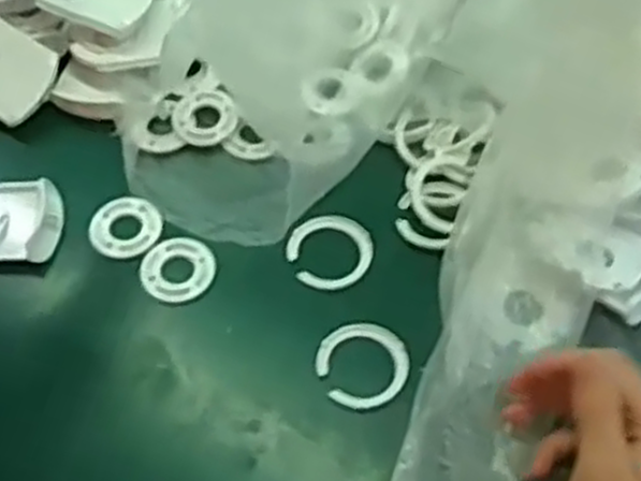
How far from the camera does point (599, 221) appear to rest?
500 millimetres

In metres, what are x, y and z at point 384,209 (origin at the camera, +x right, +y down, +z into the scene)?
(0.042, -0.020, 0.557)

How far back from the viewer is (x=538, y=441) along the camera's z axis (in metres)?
0.461

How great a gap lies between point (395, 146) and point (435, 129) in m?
0.032

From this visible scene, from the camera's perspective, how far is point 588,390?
1.305ft

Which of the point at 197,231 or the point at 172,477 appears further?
the point at 197,231

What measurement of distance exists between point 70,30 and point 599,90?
369mm

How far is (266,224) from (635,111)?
243 millimetres

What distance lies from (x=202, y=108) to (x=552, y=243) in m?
0.255

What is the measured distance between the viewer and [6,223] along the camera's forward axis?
54.4 cm

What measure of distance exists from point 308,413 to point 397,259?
117 millimetres

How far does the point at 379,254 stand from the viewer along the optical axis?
0.541 metres

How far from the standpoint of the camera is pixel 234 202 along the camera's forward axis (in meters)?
0.567

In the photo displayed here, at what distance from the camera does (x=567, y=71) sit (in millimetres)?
537

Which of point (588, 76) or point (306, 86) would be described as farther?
point (306, 86)

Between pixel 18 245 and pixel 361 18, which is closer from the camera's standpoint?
pixel 18 245

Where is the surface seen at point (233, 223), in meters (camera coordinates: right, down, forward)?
(-0.056, -0.011, 0.555)

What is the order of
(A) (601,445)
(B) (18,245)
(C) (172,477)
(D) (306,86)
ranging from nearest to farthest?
(A) (601,445), (C) (172,477), (B) (18,245), (D) (306,86)

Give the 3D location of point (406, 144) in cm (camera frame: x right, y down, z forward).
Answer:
(5.8, -6.5, 57.8)

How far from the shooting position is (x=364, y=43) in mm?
614

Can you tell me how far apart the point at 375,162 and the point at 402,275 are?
0.084m

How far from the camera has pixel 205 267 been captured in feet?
1.746

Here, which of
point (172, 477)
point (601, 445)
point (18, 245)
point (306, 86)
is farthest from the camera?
point (306, 86)
